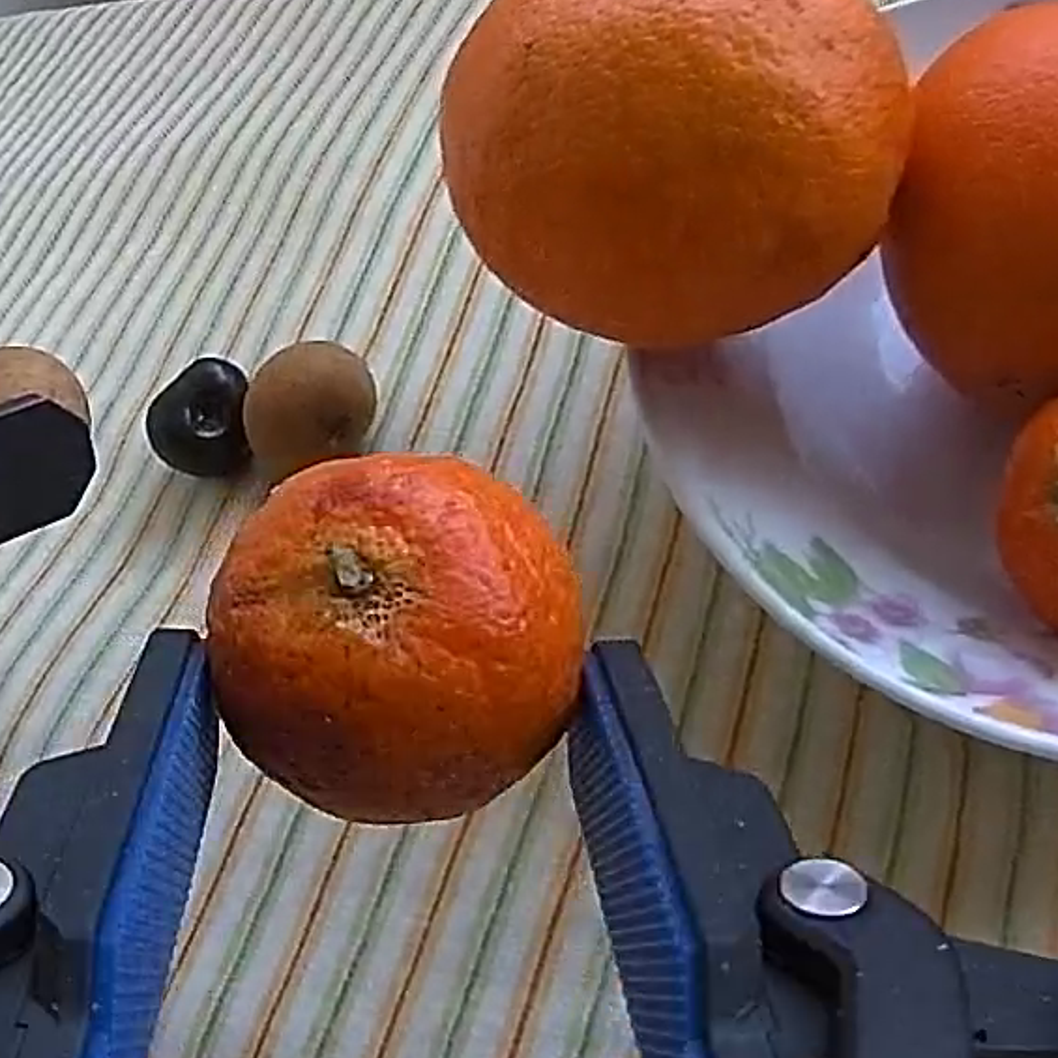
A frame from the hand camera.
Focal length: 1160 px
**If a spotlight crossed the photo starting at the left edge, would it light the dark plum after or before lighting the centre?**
Before.

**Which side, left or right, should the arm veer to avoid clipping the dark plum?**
Right.

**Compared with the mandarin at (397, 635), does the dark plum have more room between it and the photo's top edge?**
No.

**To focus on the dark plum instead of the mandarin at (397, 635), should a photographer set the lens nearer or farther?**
Farther.

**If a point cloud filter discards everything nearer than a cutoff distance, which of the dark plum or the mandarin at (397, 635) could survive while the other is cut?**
The dark plum.

